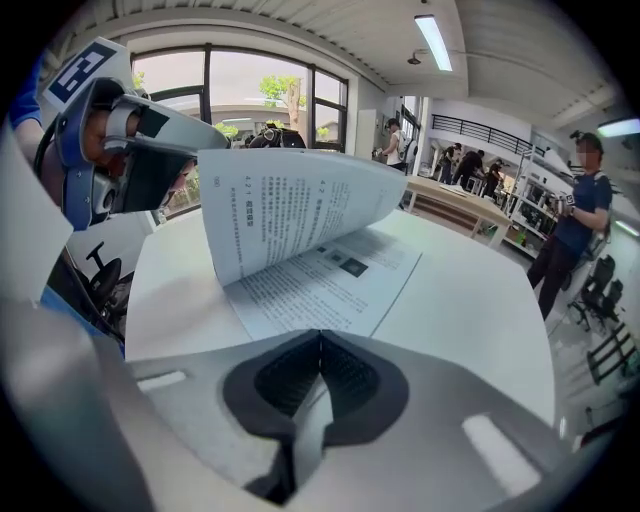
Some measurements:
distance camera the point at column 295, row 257 22.0 centimetres or so.
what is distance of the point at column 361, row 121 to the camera 239.7 centimetres.
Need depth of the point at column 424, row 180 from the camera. The point at column 424, row 180 sits about 131.1 centimetres away.
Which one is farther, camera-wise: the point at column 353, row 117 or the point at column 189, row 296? The more distant is the point at column 353, row 117.
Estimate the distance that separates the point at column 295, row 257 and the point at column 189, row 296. I'd say 15.7 centimetres.
